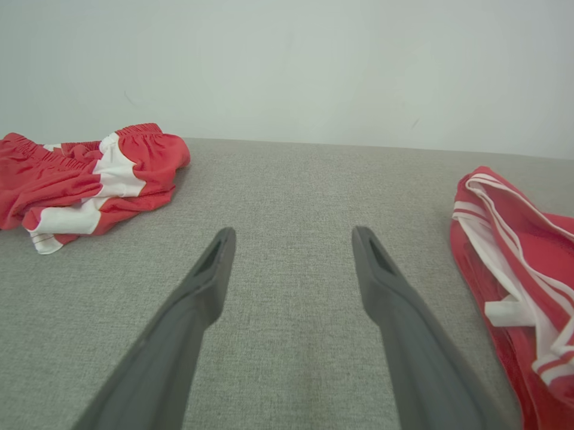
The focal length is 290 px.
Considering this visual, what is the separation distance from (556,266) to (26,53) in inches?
33.48

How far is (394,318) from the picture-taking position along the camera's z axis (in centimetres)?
7.2

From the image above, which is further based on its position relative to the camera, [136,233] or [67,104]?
[67,104]

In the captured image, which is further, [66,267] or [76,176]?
[76,176]

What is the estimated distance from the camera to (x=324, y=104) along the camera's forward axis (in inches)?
23.23

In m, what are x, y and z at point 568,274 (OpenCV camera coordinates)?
(0.193, 0.041, 0.187)

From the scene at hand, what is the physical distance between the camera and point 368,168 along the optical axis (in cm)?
36.7

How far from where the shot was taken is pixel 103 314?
0.193 meters

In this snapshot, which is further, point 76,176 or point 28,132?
point 28,132

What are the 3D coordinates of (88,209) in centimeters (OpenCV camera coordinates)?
(-16.5, -0.4, 24.0)

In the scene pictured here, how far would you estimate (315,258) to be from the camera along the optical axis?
231 mm

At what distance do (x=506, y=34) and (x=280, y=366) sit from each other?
0.688 metres

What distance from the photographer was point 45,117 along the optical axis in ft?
1.992

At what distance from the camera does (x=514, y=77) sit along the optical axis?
55.8 cm

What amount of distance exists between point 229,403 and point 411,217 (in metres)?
0.220

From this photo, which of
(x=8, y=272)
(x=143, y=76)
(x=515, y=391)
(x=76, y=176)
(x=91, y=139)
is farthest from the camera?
(x=91, y=139)

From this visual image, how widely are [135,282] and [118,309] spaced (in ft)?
0.075

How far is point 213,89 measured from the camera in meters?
0.578

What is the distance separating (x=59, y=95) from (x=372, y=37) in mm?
625

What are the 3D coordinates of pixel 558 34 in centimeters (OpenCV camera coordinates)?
(50.7, -34.0, 51.7)

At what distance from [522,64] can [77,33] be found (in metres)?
0.844

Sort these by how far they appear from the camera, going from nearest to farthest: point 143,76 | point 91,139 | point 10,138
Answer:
point 10,138 < point 143,76 < point 91,139

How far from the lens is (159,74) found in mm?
566
